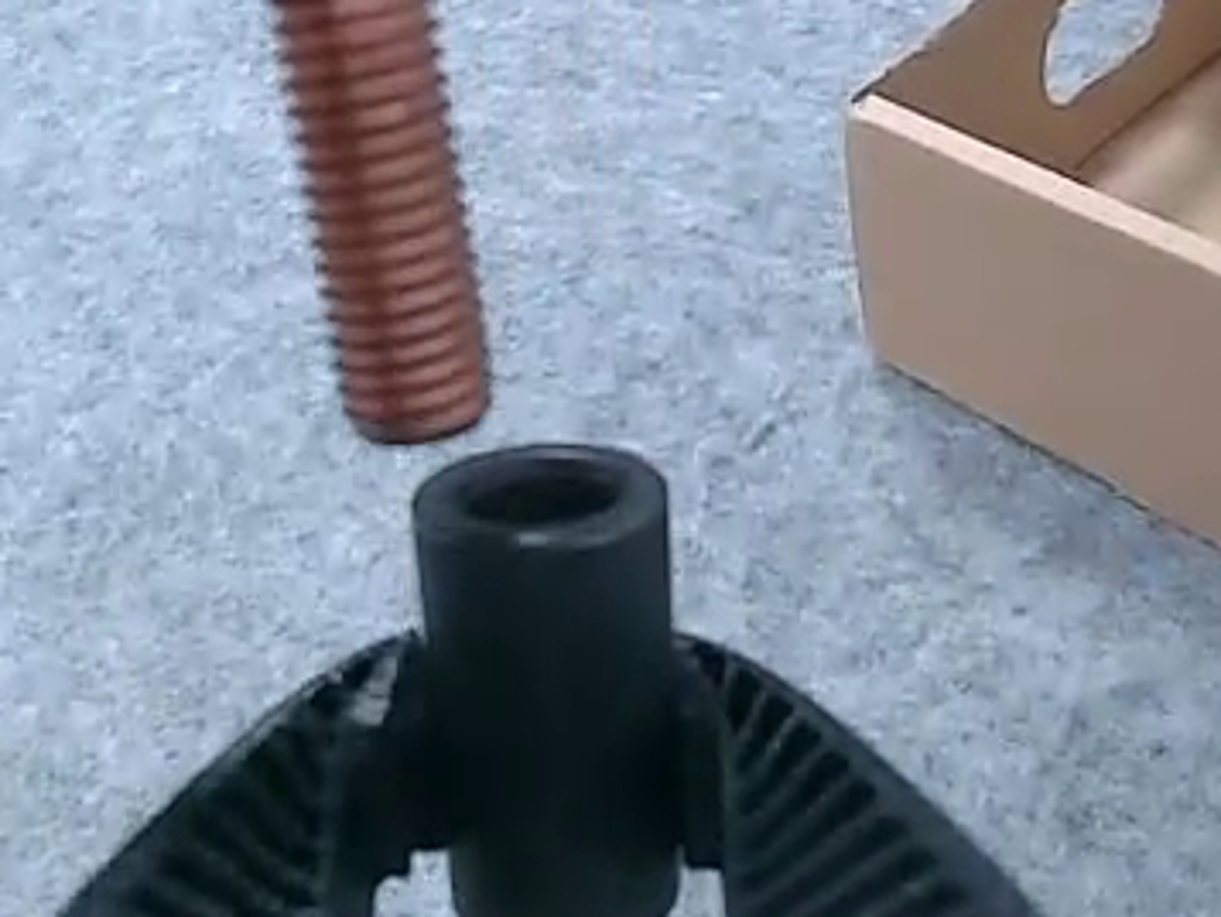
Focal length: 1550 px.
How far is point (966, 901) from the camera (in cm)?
9.7
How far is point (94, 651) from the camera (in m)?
0.303
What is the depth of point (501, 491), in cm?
12.2
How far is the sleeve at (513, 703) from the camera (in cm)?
12.3
